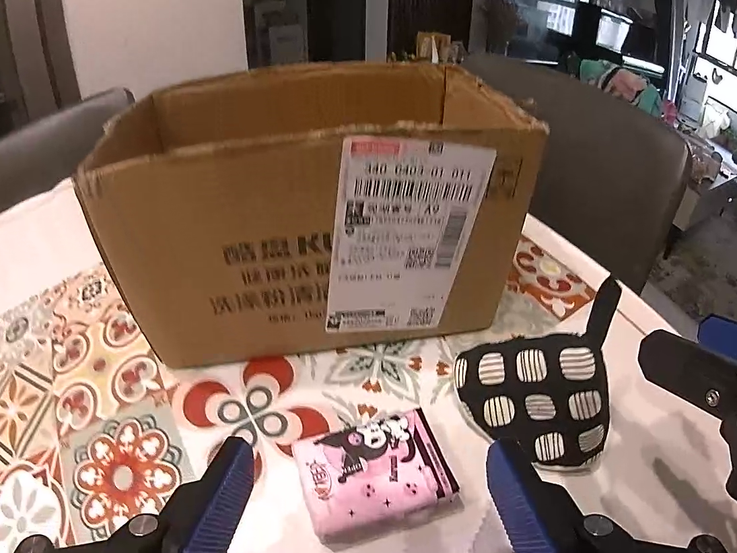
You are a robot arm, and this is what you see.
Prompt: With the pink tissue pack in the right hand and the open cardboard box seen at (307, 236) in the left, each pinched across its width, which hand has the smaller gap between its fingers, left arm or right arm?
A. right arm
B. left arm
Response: A.

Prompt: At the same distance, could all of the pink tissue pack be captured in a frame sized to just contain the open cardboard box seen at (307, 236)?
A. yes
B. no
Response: A.

